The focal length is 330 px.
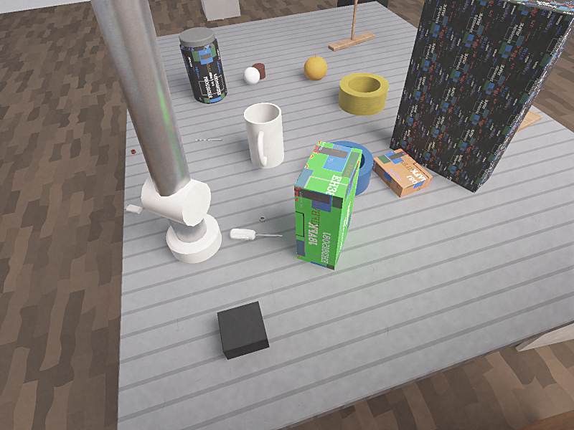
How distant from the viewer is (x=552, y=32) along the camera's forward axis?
392 millimetres

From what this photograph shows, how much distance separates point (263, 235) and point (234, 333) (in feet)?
0.573

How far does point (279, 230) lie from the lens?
0.558 meters

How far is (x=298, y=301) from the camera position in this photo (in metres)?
0.472

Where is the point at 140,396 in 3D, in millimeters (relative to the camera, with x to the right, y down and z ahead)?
(-179, 224, 401)

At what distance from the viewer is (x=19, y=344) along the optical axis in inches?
48.30

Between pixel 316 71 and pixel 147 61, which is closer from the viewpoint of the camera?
pixel 147 61

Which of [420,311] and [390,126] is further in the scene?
[390,126]

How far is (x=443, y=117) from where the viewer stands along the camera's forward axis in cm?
55.5

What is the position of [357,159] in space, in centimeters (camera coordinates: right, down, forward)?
(9.1, -7.1, 41.9)

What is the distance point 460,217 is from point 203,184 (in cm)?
42.8

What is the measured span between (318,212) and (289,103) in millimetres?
487

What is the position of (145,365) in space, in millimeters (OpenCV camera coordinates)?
(-185, 196, 425)

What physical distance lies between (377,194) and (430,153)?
0.427ft

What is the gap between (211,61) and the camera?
75.4cm

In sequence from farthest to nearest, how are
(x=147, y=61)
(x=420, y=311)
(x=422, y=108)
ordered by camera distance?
(x=422, y=108) > (x=420, y=311) > (x=147, y=61)

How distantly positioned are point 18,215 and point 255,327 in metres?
1.825

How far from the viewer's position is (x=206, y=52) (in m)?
0.735

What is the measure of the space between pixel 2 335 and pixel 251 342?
1.383 meters

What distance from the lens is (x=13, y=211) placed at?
5.513 ft

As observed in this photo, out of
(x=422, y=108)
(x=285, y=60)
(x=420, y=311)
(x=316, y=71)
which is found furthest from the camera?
(x=285, y=60)

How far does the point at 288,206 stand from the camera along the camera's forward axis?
1.941 feet
